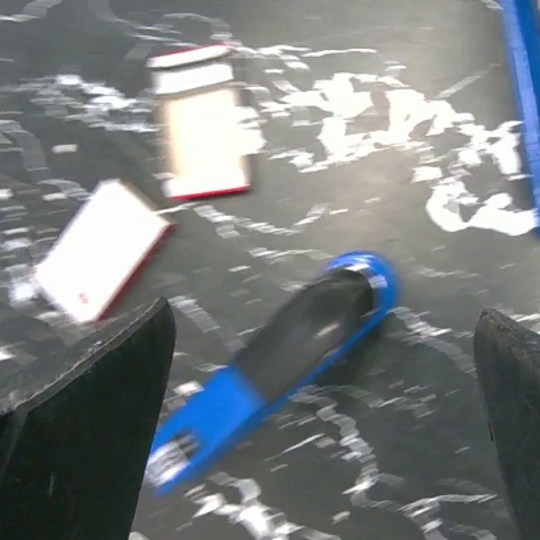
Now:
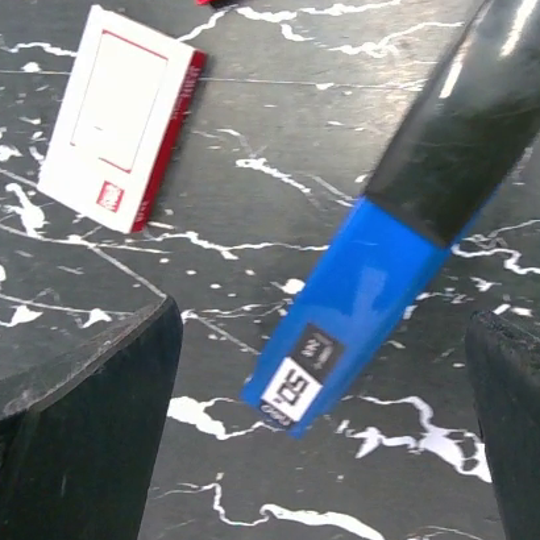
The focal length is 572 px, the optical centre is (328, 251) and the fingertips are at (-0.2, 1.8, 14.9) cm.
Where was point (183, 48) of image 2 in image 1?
[160, 219]
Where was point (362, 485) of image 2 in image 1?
[195, 535]
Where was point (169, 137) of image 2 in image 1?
[135, 269]
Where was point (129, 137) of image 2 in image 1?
[109, 261]
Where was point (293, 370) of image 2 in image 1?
[175, 449]
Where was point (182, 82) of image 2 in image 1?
[154, 238]
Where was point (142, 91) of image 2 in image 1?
[127, 235]
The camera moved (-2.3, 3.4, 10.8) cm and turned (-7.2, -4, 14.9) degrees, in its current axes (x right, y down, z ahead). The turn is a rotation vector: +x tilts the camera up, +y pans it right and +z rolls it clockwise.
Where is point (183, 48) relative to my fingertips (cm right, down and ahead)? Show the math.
Match in image 1: (160, 219)
Lens distortion: small
Without the rotation = (160, 219) rotated by (7.2, 4, -14.9) degrees = (189, 187)
Parallax in y = 187 - 48 = 139 px
Pixels from centre = 187 - 251 = -64 px
Depth = (focal length * move down - pixels from centre * move ahead) / parallax = (572 * 3.4 - (-64) * 10.8) / 139 = (1944.8 - (-691.2)) / 139 = 2636 / 139 = 19.0 cm
Right of the camera = (x - centre x) * depth / focal length = (183 - 328) * 19.0 / 572 = -4.8 cm
Down from the camera = (y - centre y) * depth / focal length = (48 - 251) * 19.0 / 572 = -6.7 cm
From the fingertips = (right, down, depth) - fingertips = (-4.8, -6.7, 19.0) - (-0.2, 1.8, 14.9) = (-4.6, -8.5, 4.1) cm
Would closing now pinch that exact spot? no
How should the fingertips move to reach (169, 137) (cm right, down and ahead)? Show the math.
Match in image 1: (135, 269)
Lens distortion: small
Without the rotation = (135, 269) rotated by (7.2, 4, -14.9) degrees = (180, 241)
Parallax in y = 241 - 137 = 104 px
Pixels from centre = 241 - 251 = -10 px
Depth = (focal length * move down - pixels from centre * move ahead) / parallax = (572 * 3.4 - (-10) * 10.8) / 104 = (1944.8 - (-108)) / 104 = 2052.8 / 104 = 19.7 cm
Right of the camera = (x - centre x) * depth / focal length = (169 - 328) * 19.7 / 572 = -5.5 cm
Down from the camera = (y - centre y) * depth / focal length = (137 - 251) * 19.7 / 572 = -3.9 cm
From the fingertips = (right, down, depth) - fingertips = (-5.5, -3.9, 19.7) - (-0.2, 1.8, 14.9) = (-5.3, -5.7, 4.8) cm
Would closing now pinch that exact spot? no
